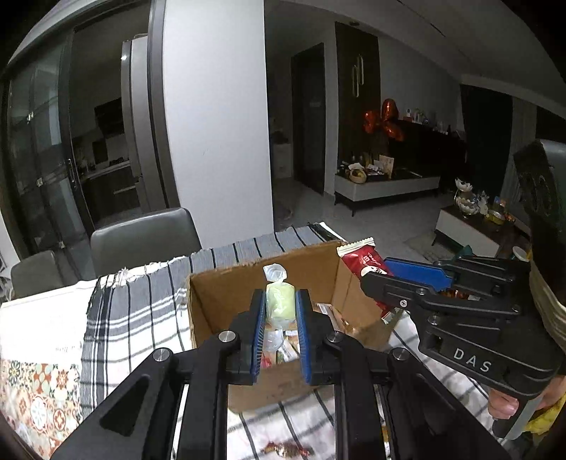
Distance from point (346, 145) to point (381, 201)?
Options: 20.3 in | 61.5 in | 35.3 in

35.3 in

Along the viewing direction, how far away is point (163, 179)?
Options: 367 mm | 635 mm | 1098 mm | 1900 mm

1098 mm

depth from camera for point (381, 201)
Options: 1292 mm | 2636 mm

2636 mm

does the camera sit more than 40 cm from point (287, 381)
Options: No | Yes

No

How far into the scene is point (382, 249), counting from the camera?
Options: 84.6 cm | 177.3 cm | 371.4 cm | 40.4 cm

177.3 cm

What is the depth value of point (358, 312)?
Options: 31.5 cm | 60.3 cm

31.5 cm

